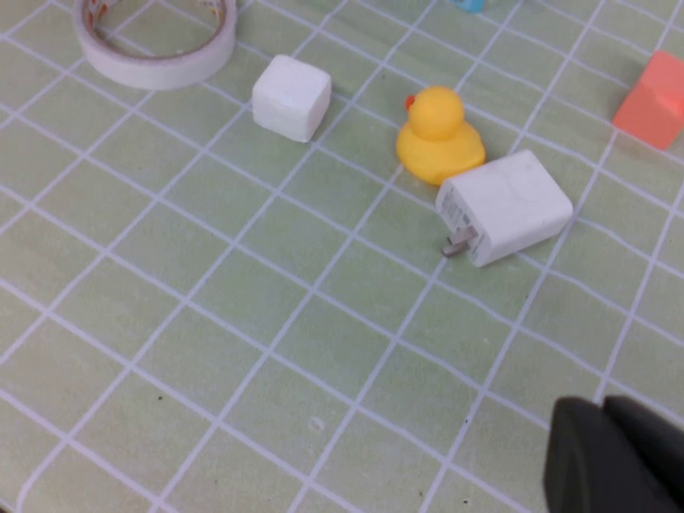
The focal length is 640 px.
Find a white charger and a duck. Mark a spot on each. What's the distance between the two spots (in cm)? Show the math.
White charger: pixel (504, 205), depth: about 34.3 cm
Duck: pixel (440, 144), depth: about 36.5 cm
Offset across the image: about 4.7 cm
Depth offset = 36.5 - 34.3 = 2.2 cm
Distance = sqrt(offset across the image^2 + depth offset^2) = sqrt(4.7^2 + 2.2^2) = 5.2 cm
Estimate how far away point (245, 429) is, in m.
0.300
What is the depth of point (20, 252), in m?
0.331
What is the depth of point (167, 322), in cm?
32.2
